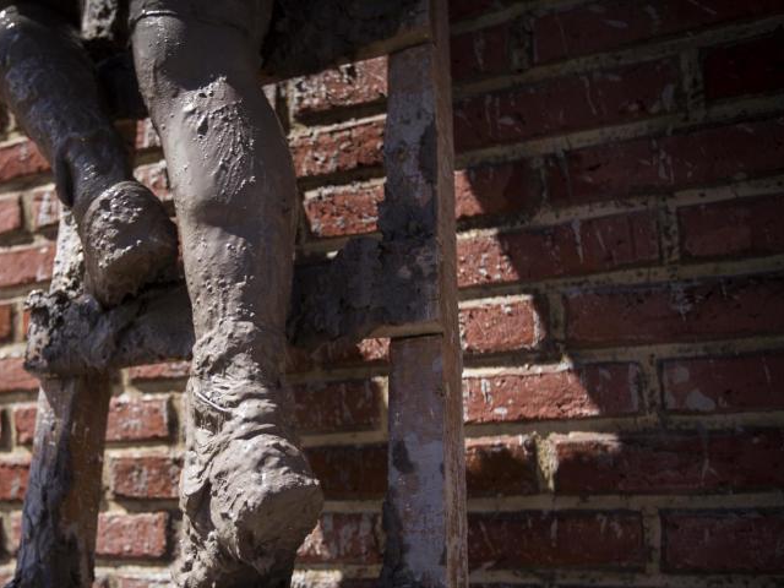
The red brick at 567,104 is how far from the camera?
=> 1.34 m
